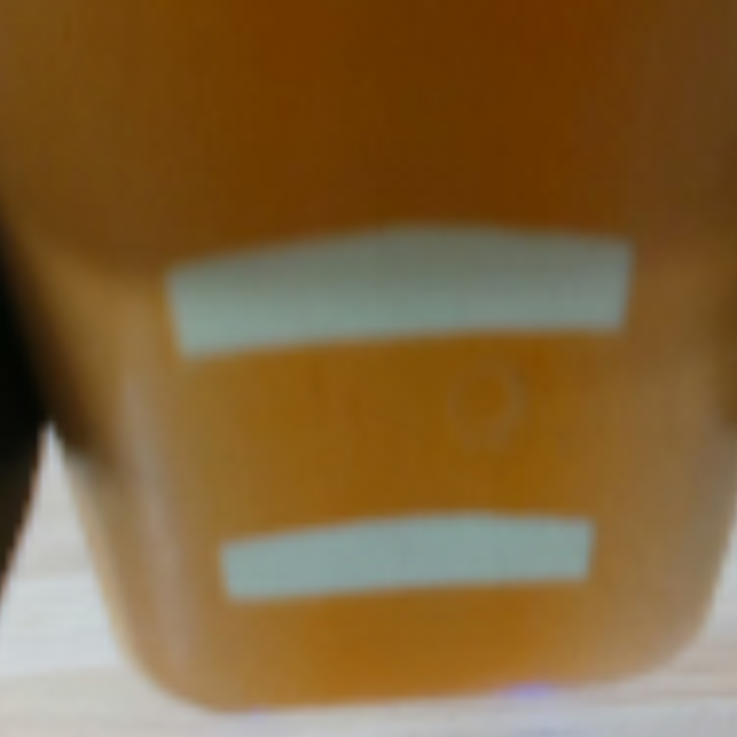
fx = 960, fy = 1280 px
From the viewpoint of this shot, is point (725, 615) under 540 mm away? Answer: yes
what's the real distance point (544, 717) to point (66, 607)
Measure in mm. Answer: 181 mm
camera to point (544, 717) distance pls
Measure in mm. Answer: 374 mm
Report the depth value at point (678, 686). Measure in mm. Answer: 365 mm
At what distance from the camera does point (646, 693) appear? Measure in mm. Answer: 367 mm
